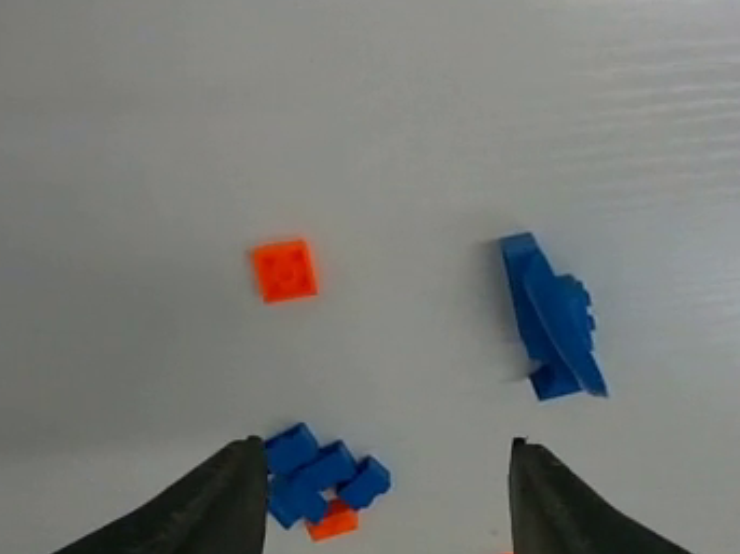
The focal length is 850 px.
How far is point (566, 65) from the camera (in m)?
0.225
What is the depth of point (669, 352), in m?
0.265
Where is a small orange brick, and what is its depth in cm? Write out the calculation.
Location: (288, 277)
Edge pixels: (279, 242), (290, 299)
Span in pixels = sqrt((290 - 279)^2 + (299 - 242)^2) = 58 px
True span ≈ 1.7 cm
Depth = focal length * true span / span in pixels = 850 * 1.7 / 58 = 24.9 cm
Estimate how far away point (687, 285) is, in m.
0.255
